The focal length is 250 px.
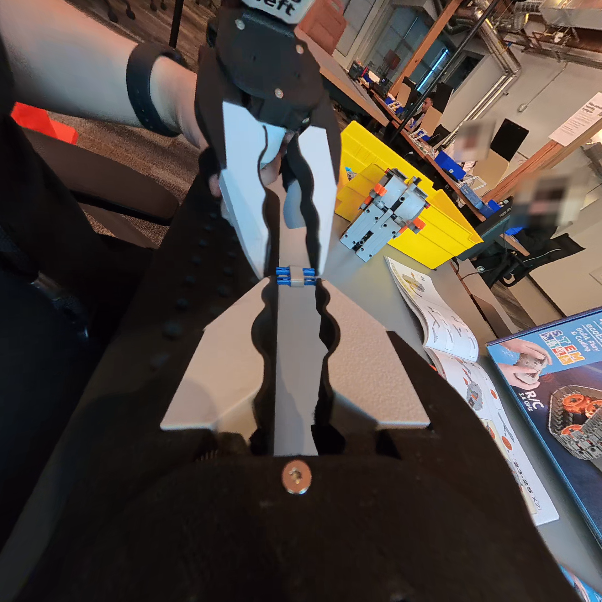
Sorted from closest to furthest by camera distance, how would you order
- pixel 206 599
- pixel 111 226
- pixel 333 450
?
pixel 206 599, pixel 333 450, pixel 111 226

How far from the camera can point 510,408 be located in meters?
0.374

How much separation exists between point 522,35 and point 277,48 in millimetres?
7772

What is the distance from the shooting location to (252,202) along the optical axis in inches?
5.77

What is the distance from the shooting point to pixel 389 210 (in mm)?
343

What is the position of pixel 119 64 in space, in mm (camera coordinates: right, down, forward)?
(-155, -202, 216)

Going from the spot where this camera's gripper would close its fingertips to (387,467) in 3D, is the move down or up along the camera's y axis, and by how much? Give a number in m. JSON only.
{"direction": "down", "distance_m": 0.047}

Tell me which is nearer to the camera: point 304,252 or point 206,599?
point 206,599

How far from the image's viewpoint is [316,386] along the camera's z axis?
21.2 centimetres

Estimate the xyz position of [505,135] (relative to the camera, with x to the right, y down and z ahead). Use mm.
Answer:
(1656, -1336, 2045)

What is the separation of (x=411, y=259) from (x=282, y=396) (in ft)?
1.450

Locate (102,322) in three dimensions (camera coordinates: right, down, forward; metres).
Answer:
(-0.119, 0.013, 0.151)

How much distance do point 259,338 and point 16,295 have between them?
11.6 cm

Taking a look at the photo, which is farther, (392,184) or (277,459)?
(392,184)

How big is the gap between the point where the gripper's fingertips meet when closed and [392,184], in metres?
0.255

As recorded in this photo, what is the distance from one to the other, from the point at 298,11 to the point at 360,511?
0.239 metres

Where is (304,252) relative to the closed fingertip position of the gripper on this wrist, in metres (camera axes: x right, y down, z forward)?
(0.006, -0.049, 0.170)

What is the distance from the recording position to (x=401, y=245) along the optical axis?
1.635 ft

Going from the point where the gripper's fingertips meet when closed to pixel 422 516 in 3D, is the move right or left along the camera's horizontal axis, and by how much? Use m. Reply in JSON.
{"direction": "right", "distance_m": 0.023}

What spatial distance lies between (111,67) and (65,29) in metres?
0.039

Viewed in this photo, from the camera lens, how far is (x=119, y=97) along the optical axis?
0.228 meters

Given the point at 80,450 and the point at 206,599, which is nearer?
the point at 206,599

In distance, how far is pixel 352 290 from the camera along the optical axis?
332 millimetres

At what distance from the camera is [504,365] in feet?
1.229

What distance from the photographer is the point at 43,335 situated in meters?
0.122

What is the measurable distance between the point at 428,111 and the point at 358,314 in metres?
3.946

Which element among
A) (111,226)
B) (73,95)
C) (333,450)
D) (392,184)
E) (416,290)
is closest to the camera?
(333,450)
